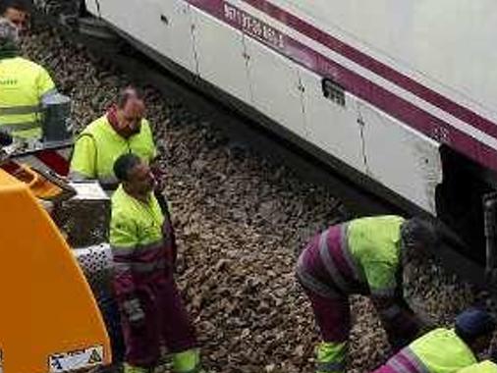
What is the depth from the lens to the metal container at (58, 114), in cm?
1949.4
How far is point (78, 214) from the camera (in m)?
16.475
